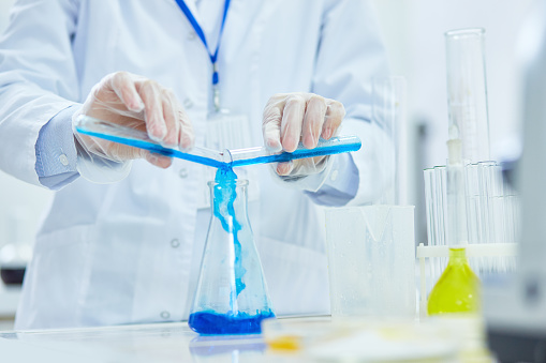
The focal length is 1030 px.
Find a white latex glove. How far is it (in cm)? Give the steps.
Pixel: (133, 115)
Edges: (74, 132), (183, 110)
Size in the image = √((183 - 74)² + (132 - 110)²) = 111 px
Real size ≈ 10.7 cm
Depth = focal length × real size / size in the image = 1030 × 10.7 / 111 = 99.3 cm
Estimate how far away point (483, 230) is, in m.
0.955
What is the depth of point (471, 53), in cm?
98.2
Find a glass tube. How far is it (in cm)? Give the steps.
Pixel: (468, 92)
Edges: (462, 29), (473, 162)
Size in the image = √((473 - 462)² + (162 - 29)²) = 133 px
Real size ≈ 12.8 cm
Depth = focal length × real size / size in the image = 1030 × 12.8 / 133 = 99.1 cm
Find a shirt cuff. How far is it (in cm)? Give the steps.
Pixel: (57, 151)
Edges: (53, 188), (61, 110)
Size in the image = √((61 - 53)² + (188 - 110)²) = 78 px
Real size ≈ 8.6 cm
Depth = focal length × real size / size in the image = 1030 × 8.6 / 78 = 113.6 cm
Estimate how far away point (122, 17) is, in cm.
130.8
